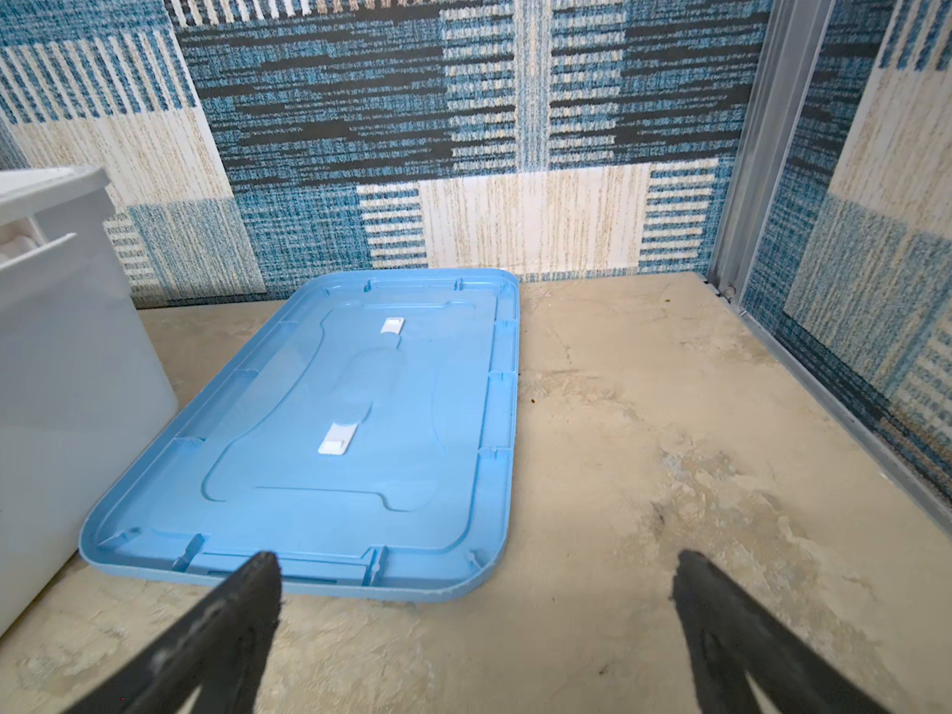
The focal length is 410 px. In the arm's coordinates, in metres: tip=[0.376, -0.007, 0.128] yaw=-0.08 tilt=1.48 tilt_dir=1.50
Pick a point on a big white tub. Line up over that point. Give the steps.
Big white tub: at (4, 400)
Going straight down, the gripper lands: below the image
Error right in the image ≈ -0.231 m
Error up in the image ≈ 0.103 m
Image right, in the arm's axes = (cos(yaw), sin(yaw)) = (cos(-0.08), sin(-0.08)) = (0.997, -0.080)
Image up, in the arm's axes = (-sin(yaw), cos(yaw)) = (0.080, 0.997)
Move = error right · image right + error up · image up = -0.231 · (0.997, -0.080) + 0.103 · (0.080, 0.997) = (-0.222, 0.121) m
Goal = tip + move = (0.376, -0.007) + (-0.222, 0.121) = (0.154, 0.114) m
Distance to move = √((-0.222)² + 0.121²) = 0.253 m
Lined up already (within 0.02 m)? 0.253 ≥ 0.02, so no
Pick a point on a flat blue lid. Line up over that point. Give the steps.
Flat blue lid: at (357, 431)
Going straight down, the gripper lands: below the image
Error right in the image ≈ -0.091 m
Error up in the image ≈ 0.162 m
Image right, in the arm's axes = (cos(yaw), sin(yaw)) = (cos(-0.08), sin(-0.08)) = (0.997, -0.080)
Image up, in the arm's axes = (-sin(yaw), cos(yaw)) = (0.080, 0.997)
Move = error right · image right + error up · image up = -0.091 · (0.997, -0.080) + 0.162 · (0.080, 0.997) = (-0.078, 0.169) m
Goal = tip + move = (0.376, -0.007) + (-0.078, 0.169) = (0.298, 0.162) m
Distance to move = √((-0.078)² + 0.169²) = 0.186 m
Lined up already (within 0.02 m)? 0.186 ≥ 0.02, so no
